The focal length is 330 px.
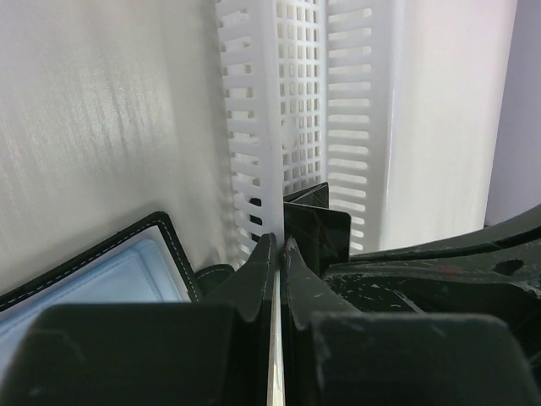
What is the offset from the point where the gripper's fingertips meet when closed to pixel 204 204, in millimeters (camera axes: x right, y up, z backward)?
(-35, 19, -14)

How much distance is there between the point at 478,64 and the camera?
0.382 m

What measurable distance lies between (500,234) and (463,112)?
0.998ft

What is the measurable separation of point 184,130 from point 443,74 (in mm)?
286

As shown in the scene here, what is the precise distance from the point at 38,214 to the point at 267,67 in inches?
3.91

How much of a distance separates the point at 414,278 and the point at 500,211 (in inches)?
22.08

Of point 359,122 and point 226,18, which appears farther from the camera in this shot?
point 359,122

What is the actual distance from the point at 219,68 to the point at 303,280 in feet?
0.355

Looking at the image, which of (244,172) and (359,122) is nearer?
(244,172)

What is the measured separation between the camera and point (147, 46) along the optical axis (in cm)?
12.9

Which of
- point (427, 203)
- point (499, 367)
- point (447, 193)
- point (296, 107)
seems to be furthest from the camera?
point (447, 193)

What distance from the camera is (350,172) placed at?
21.5cm

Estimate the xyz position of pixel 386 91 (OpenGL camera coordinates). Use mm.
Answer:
(64, 64, -189)

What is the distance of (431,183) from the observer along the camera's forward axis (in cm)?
35.8

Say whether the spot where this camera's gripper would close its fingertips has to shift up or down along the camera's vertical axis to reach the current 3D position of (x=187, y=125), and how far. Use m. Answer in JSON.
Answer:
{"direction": "up", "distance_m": 0.054}

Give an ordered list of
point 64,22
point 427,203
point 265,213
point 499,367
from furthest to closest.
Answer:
point 427,203, point 265,213, point 64,22, point 499,367

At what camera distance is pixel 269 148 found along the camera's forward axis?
135mm

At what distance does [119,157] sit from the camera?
130mm

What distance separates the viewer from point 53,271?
12.0cm

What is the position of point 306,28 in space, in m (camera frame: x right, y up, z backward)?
(0.017, 0.095, -0.178)

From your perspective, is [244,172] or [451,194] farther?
[451,194]

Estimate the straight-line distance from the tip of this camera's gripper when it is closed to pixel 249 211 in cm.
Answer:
2.3

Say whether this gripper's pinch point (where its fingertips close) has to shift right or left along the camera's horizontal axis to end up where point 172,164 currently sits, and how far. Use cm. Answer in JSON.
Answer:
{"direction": "left", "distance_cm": 4.6}

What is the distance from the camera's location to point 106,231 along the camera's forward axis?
5.24 inches

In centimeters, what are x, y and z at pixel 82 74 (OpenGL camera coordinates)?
(-6.8, 4.6, -11.6)

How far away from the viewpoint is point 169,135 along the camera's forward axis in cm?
14.3

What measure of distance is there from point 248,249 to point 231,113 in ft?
0.227
